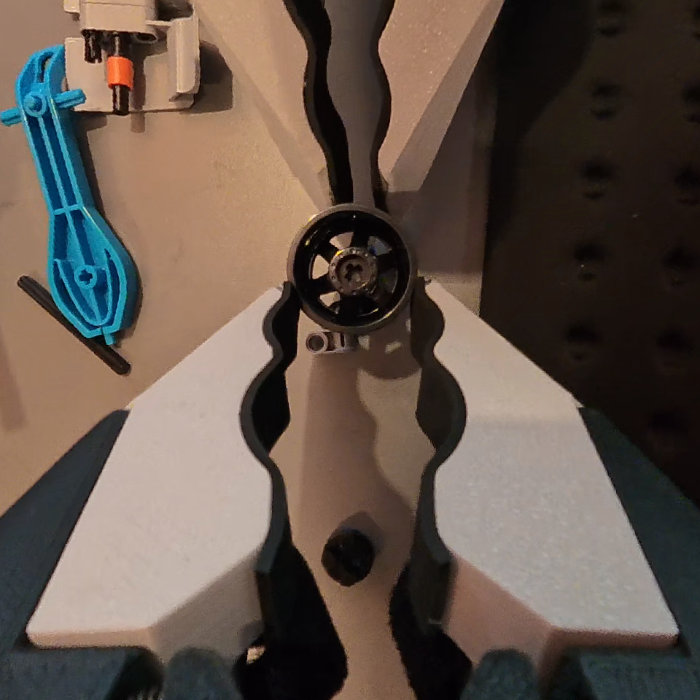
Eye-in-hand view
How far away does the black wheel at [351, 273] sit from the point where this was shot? 147mm.
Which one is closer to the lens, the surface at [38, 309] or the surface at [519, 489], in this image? The surface at [519, 489].
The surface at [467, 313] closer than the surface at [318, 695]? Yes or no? Yes.
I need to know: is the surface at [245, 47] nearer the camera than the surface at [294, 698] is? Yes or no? Yes.
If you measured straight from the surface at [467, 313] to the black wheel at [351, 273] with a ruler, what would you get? 39mm.
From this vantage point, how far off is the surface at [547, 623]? 63mm.
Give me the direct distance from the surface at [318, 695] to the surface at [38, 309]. 156mm.
